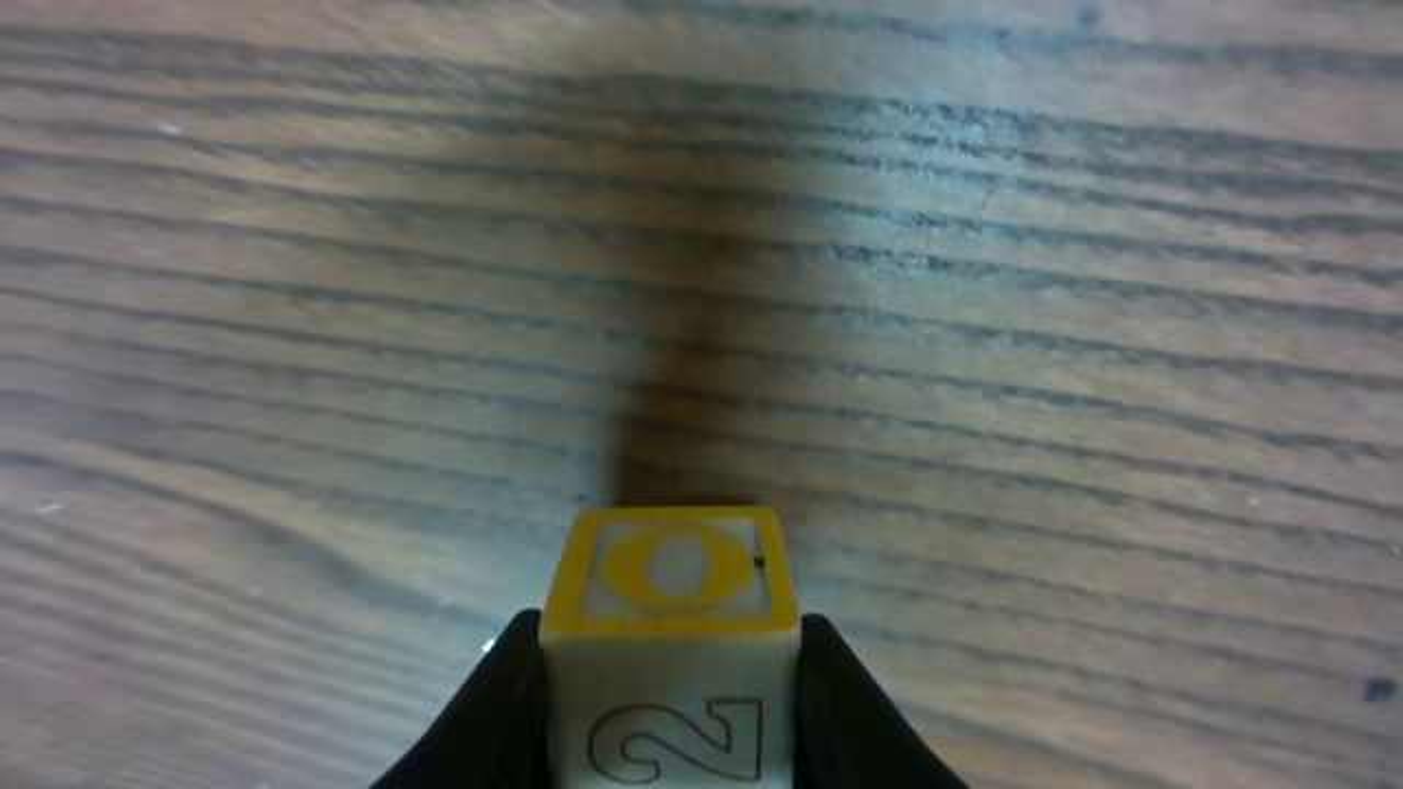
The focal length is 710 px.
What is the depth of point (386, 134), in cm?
10.6
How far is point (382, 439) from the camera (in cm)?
11.7
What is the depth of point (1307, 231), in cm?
10.2
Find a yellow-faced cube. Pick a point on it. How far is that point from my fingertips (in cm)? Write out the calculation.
Where the fingertips would meet: at (693, 652), depth ≈ 9.5 cm
Yellow-faced cube: at (669, 623), depth ≈ 8.0 cm
Forward = object depth − fingertip depth = 8.0 − 9.5 = -1.5 cm
Right of the fingertips ≈ -0.3 cm
Down from the fingertips ≈ -0.9 cm
Straight-line distance = √(forward² + right² + down²) = √((-1.5)² + (-0.3)² + (-0.9)²) = 1.8 cm
